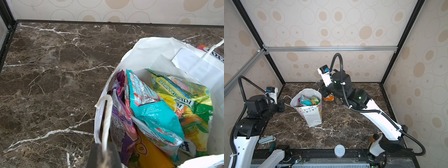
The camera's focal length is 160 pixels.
- the glossy teal plastic packet at (152, 116) distance from lens: 22.8 centimetres
- the green-and-yellow plastic packet at (188, 102) distance from lens: 25.6 centimetres
- the purple plastic packet at (120, 124) distance from lens: 24.7 centimetres
- the glossy teal plastic packet at (152, 116) left or right of hand: Right
- the purple plastic packet at (120, 124) side-to-side offset: Right by 3.0 centimetres
